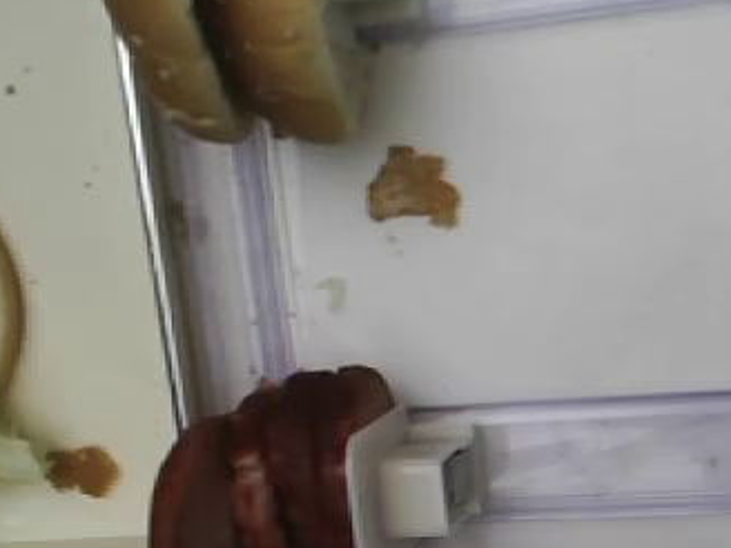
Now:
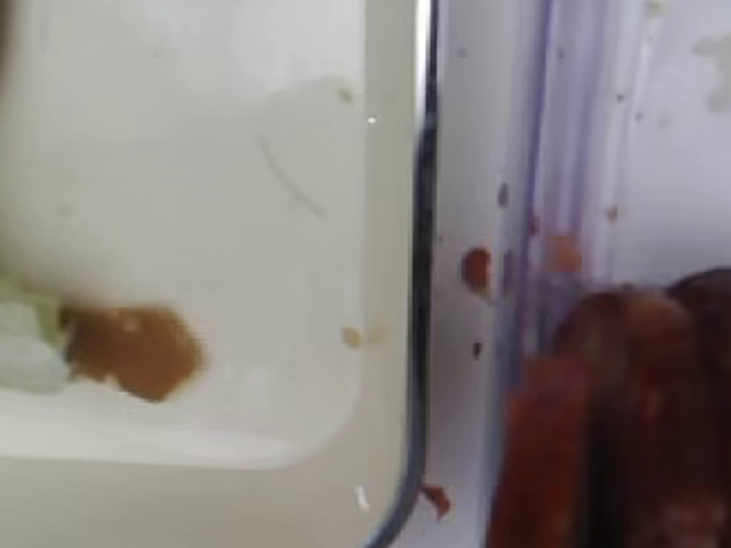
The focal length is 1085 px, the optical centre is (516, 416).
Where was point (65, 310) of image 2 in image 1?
[51, 452]
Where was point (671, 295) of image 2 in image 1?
[283, 387]
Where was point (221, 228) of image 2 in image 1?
[120, 402]
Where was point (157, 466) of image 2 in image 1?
[102, 537]
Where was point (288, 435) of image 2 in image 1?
hidden
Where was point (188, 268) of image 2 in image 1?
[107, 425]
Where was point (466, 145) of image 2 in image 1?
[226, 347]
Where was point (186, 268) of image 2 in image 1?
[106, 425]
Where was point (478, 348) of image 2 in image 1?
hidden
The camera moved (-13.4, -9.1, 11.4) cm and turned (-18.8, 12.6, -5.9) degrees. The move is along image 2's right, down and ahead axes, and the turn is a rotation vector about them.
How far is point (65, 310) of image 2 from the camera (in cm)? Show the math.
Same point in image 1: (51, 452)
Lens distortion: small
With the camera's turn undone = (51, 452) rotated by (18.8, -12.6, 5.9) degrees = (-287, -9)
Shift in x = -287 - 65 = -352 px
Pixels from centre = -287 - 516 = -803 px
Depth = (focal length * move right - pixels from centre * move ahead) / shift = (1085 * (-13.4) - (-803) * 11.4) / (-352) = (-14539 - (-9154.2)) / (-352) = -5384.8 / (-352) = 15.3 cm
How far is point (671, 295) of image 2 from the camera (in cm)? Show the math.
Same point in image 1: (283, 387)
Lens distortion: small
With the camera's turn undone = (283, 387) rotated by (18.8, -12.6, 5.9) degrees = (12, -47)
Shift in x = 12 - 671 = -659 px
Pixels from centre = 12 - 516 = -504 px
Depth = (focal length * move right - pixels from centre * move ahead) / shift = (1085 * (-13.4) - (-504) * 11.4) / (-659) = (-14539 - (-5745.6)) / (-659) = -8793.4 / (-659) = 13.3 cm
